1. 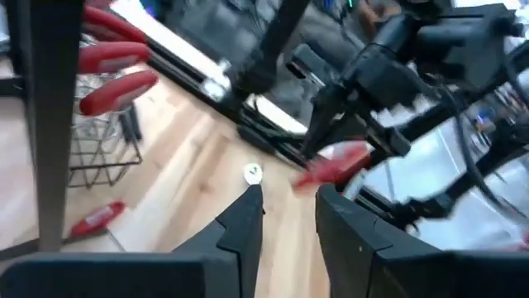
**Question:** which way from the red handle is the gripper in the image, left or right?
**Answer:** right

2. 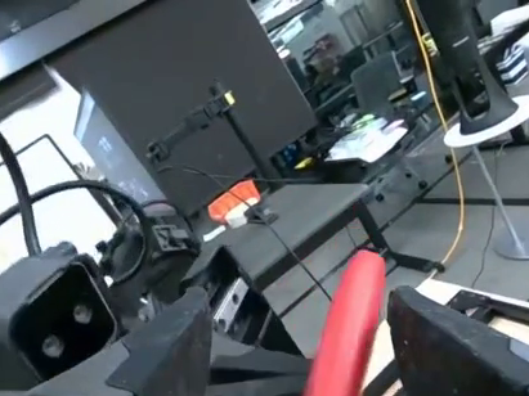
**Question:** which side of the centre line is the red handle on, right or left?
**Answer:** right

